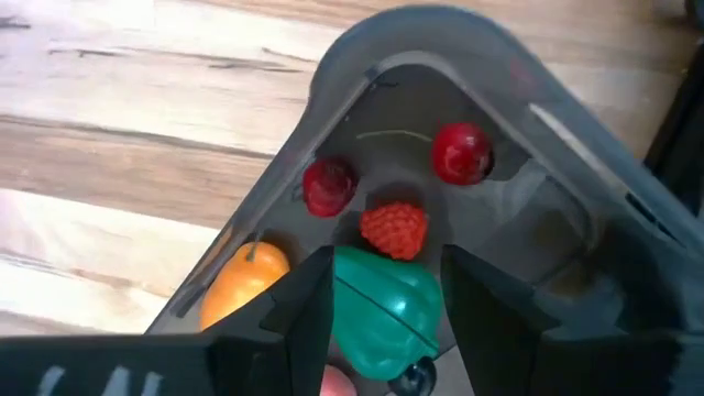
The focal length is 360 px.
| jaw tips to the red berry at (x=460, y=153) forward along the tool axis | 1.1 inches |
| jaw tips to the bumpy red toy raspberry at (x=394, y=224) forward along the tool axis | 1.2 inches |
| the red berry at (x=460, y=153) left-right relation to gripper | right |
